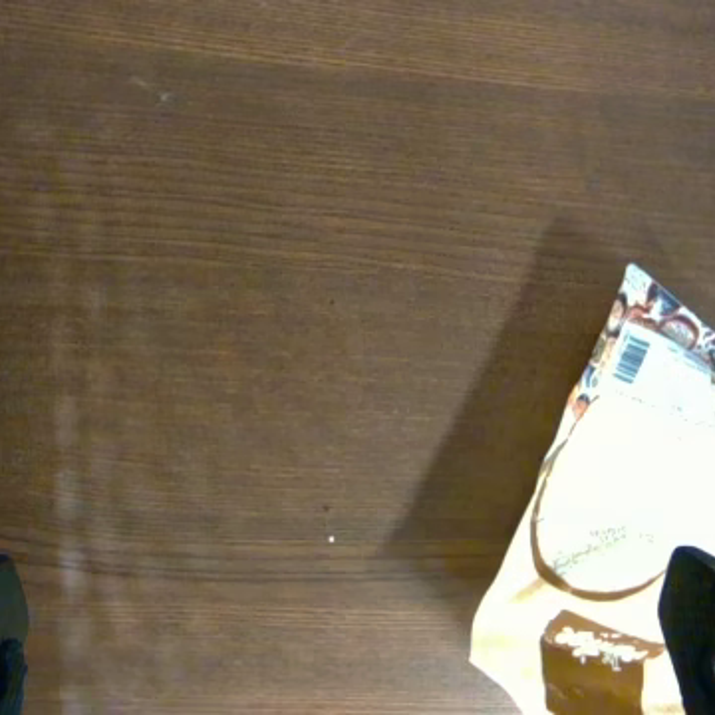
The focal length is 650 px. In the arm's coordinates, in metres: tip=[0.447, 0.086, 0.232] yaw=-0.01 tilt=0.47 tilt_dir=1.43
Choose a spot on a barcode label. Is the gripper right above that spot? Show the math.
Barcode label: at (634, 350)
Spot straight below the gripper: (314, 425)
Offset right in the picture ≈ 0.160 m
Offset up in the picture ≈ 0.041 m
Picture right, in the arm's axes = (cos(yaw), sin(yaw)) = (cos(-0.01), sin(-0.01)) = (1.000, -0.010)
Picture up, in the arm's axes = (-sin(yaw), cos(yaw)) = (0.010, 1.000)
Move = offset right × picture right + offset up × picture up = 0.160 × (1.000, -0.010) + 0.041 × (0.010, 1.000) = (0.160, 0.039) m
New position = tip + move = (0.447, 0.086) + (0.160, 0.039) = (0.607, 0.125) m
Length of the move = √(0.160² + 0.039²) = 0.165 m
Lined up (within 0.02 m)? 0.165 ≥ 0.02, so no
